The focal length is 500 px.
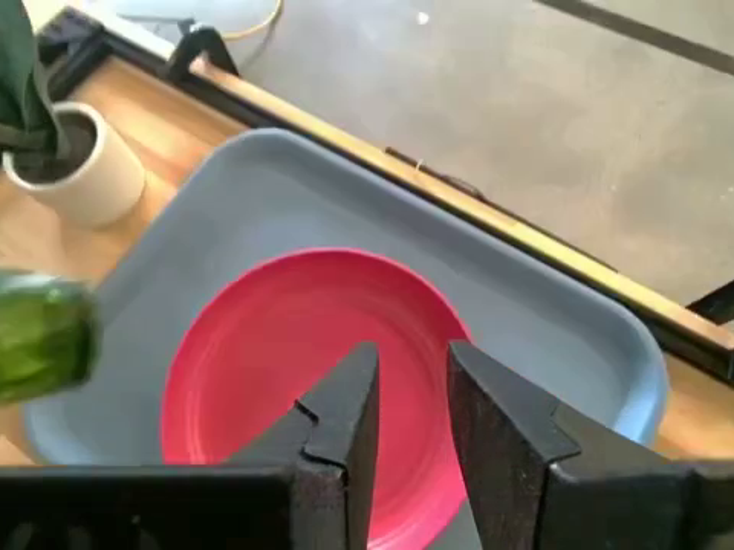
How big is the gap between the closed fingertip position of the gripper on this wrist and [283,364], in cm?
32.6

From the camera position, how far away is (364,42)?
1.677 metres

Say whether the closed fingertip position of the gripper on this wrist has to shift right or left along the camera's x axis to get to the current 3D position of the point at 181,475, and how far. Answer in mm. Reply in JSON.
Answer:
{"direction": "left", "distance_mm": 24}

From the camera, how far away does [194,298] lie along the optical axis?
1.504ft

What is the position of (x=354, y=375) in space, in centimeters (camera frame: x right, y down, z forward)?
(-0.2, 1.7, 8.6)

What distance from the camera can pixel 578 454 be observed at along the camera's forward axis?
0.061 m

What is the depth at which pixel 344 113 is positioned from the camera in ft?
5.169

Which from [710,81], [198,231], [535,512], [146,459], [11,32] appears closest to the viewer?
[535,512]

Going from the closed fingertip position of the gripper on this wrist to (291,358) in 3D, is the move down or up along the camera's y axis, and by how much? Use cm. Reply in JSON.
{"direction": "down", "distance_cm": 5.2}

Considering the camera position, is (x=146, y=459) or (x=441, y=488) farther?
(x=146, y=459)

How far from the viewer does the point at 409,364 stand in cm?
40.9

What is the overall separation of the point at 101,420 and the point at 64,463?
0.041m

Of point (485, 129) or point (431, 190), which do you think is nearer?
point (431, 190)

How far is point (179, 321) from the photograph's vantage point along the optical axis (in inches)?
17.79

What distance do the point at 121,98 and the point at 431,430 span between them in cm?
48.7

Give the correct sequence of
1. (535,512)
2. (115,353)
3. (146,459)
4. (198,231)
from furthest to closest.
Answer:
(198,231) > (115,353) > (146,459) > (535,512)

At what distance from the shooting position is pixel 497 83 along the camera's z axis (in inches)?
61.42

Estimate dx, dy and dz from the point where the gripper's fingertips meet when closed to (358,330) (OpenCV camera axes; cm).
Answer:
(-1.8, 2.9, 31.6)

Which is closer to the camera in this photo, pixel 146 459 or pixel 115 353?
pixel 146 459

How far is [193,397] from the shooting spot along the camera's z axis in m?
0.407

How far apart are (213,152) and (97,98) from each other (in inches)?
7.34

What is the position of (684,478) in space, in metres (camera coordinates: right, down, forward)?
(0.025, 0.016, 0.039)

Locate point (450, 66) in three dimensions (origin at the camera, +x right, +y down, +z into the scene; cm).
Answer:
(26.8, -67.2, 160.2)

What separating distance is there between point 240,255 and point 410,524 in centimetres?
27.3

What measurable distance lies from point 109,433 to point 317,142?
0.326m

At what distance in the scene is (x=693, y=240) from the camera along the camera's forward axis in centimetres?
130.8
